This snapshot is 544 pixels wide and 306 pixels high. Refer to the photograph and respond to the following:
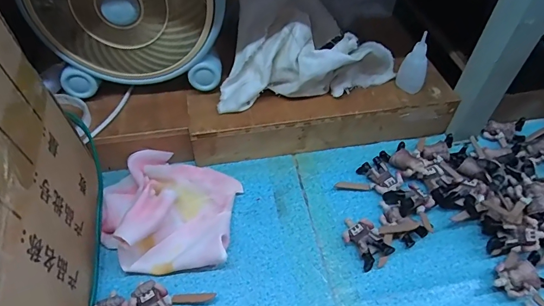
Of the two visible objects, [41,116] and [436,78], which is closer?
[41,116]

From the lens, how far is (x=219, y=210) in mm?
434

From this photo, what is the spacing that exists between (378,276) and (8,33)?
40.5 cm

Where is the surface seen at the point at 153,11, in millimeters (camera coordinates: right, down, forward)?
(-124, -148, 395)

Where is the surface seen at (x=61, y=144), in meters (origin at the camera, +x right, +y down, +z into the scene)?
(-0.199, -0.008, 0.356)

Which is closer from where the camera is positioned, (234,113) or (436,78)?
(234,113)

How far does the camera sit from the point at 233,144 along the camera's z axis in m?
0.474

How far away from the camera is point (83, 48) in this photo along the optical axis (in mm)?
421

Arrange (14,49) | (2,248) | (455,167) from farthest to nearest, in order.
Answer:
(455,167) > (14,49) > (2,248)

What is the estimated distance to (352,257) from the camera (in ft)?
1.344

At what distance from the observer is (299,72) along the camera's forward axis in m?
0.449

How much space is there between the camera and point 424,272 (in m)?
0.401

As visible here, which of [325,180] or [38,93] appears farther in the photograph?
[325,180]

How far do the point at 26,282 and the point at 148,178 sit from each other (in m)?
0.180

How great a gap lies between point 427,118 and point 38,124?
44.5cm

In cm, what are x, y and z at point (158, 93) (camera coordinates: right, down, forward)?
(-14.5, -7.6, 48.4)

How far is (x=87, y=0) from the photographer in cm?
38.0

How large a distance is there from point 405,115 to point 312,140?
0.124 metres

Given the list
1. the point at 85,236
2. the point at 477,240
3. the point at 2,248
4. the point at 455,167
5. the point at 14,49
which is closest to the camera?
the point at 2,248

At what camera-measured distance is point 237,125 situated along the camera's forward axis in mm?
448

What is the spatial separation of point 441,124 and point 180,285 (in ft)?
1.300

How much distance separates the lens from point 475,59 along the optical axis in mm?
458

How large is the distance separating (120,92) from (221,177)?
18.0 centimetres
